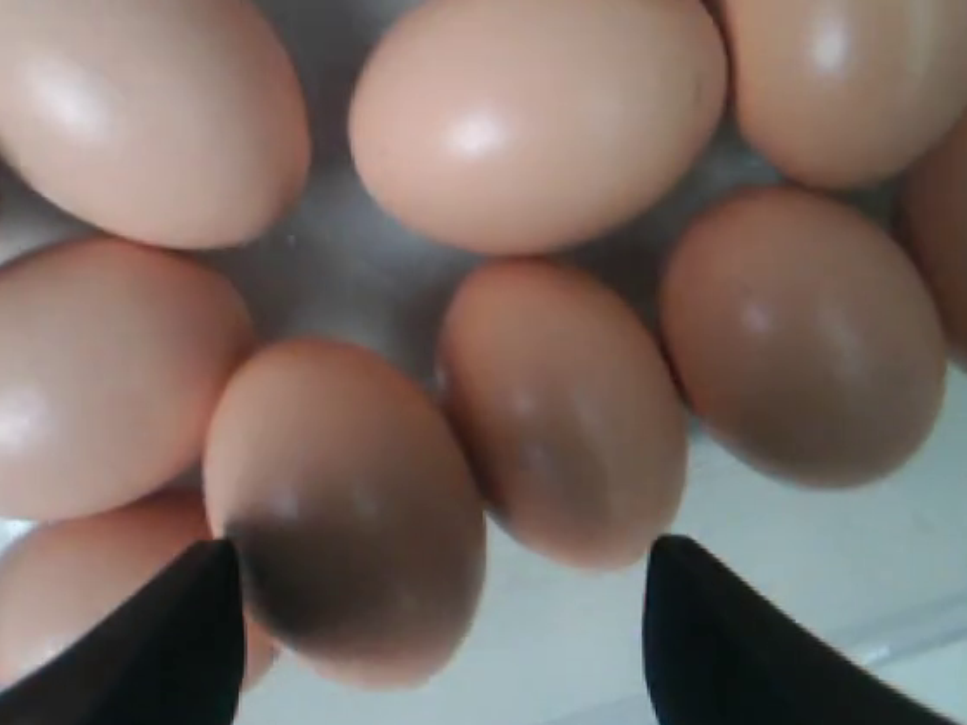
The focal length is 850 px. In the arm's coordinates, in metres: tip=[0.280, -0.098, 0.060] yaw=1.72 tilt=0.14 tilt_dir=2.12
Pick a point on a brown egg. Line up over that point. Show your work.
Brown egg: pixel (803, 327)
Going straight down, the gripper lands at: (443, 598)
Gap right in the image ~ 0.054 m
Gap up in the image ~ 0.035 m
Image right, in the arm's axes = (cos(yaw), sin(yaw)) = (cos(1.72), sin(1.72)) = (-0.149, 0.989)
Image up, in the arm's axes = (-sin(yaw), cos(yaw)) = (-0.989, -0.149)
Move = gap right * image right + gap up * image up = 0.054 * (-0.149, 0.989) + 0.035 * (-0.989, -0.149) = (-0.043, 0.048) m
New position = tip + move = (0.280, -0.098) + (-0.043, 0.048) = (0.237, -0.050) m
Distance to move = sqrt((-0.043)**2 + 0.048**2) = 0.064 m
Lined up to begin with (within 0.02 m)? 0.064 >= 0.02, so no
